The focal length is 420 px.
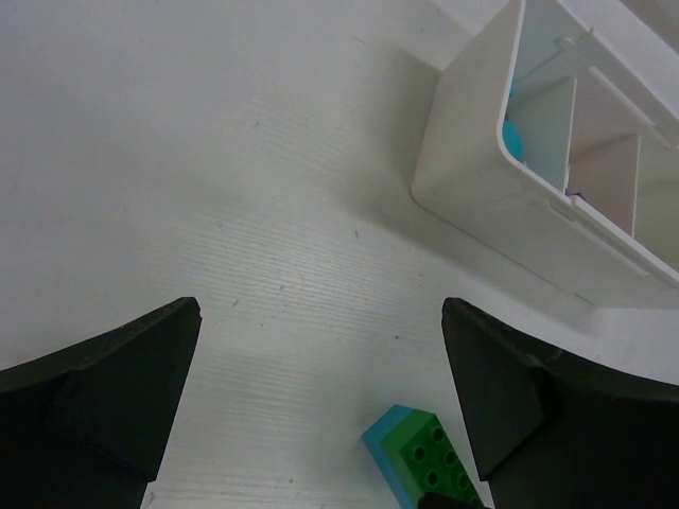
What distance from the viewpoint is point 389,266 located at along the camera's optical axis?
11.12 inches

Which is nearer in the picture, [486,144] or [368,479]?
[486,144]

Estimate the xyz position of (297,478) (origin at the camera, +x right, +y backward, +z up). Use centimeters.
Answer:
(-2.5, -22.9, -12.1)

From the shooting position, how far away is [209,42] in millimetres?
247

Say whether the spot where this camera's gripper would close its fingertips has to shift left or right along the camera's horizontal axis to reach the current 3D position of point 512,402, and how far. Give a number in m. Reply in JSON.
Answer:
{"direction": "right", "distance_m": 0.044}

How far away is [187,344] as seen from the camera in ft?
0.448

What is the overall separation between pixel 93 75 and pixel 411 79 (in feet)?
0.714

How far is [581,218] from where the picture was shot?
9.75 inches

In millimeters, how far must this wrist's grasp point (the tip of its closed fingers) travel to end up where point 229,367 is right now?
99

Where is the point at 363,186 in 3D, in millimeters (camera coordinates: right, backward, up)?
(15, -283, 51)

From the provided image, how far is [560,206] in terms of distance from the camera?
241 mm

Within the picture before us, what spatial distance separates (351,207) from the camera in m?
0.276

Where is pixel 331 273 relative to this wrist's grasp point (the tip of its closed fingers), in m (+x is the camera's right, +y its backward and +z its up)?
(-0.001, -0.111, 0.008)

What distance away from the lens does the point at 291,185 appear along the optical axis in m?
0.257

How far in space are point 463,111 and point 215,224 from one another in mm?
169

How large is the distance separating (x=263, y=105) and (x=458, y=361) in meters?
0.200

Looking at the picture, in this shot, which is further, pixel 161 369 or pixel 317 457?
pixel 317 457

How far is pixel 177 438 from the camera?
8.03 inches

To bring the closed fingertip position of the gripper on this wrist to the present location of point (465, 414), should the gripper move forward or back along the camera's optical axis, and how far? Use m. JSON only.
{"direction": "back", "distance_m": 0.025}

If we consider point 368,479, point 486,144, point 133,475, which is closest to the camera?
point 133,475

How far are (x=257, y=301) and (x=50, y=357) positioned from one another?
146mm

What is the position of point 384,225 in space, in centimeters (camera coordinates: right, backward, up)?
(2.9, -28.6, 2.4)

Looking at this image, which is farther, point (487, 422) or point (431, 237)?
point (431, 237)

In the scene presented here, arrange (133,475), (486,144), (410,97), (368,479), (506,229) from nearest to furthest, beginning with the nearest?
(133,475), (486,144), (368,479), (506,229), (410,97)

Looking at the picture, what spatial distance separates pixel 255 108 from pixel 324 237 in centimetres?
8.9

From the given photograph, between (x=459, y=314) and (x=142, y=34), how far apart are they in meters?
0.228

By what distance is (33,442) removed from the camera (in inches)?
2.68
